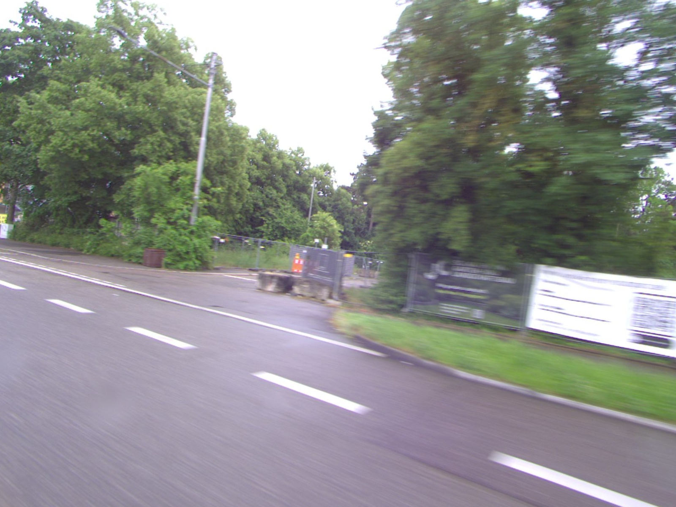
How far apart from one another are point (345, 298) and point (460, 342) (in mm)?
10334

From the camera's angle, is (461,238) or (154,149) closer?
(461,238)

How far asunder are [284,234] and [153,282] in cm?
3367

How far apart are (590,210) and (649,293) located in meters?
2.38

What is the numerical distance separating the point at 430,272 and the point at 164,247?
13800mm

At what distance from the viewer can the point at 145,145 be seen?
74.2 ft

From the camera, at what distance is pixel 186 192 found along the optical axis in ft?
71.8

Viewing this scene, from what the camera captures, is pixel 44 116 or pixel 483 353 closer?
pixel 483 353

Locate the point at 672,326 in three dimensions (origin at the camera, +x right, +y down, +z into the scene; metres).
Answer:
(7.90, 1.67, 9.45)

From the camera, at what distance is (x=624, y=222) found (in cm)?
1048

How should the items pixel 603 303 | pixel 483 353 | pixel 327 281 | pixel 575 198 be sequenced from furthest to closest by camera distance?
pixel 327 281 → pixel 603 303 → pixel 575 198 → pixel 483 353

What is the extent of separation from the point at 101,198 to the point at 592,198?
2666 cm

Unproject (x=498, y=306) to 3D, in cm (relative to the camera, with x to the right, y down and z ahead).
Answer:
(458, 147, 1166)

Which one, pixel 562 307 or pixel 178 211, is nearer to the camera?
pixel 562 307

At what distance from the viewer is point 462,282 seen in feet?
40.4

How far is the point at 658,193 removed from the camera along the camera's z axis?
11810mm

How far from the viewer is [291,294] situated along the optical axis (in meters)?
16.9

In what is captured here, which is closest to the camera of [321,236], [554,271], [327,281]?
[554,271]

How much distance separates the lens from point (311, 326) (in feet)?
32.4

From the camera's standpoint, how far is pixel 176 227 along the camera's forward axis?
2189 centimetres

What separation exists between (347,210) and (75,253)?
128 feet

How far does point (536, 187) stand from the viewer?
1078cm

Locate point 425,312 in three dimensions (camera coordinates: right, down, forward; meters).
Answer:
(2.72, 1.77, 12.72)
